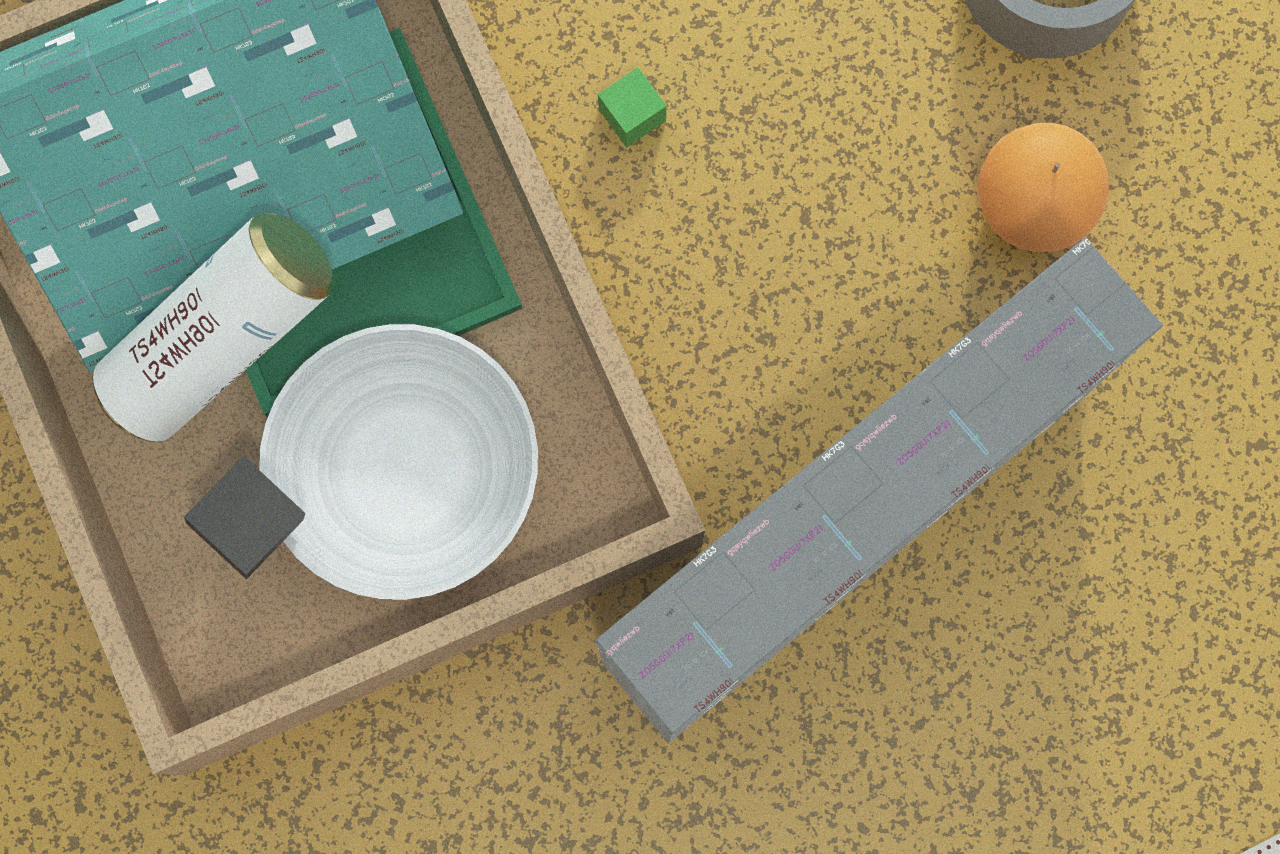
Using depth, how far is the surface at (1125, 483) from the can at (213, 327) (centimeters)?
About 49.1cm apart.

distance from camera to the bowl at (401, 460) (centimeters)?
Estimated at 114.7cm.

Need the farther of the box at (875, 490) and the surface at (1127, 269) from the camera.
The surface at (1127, 269) is further away.

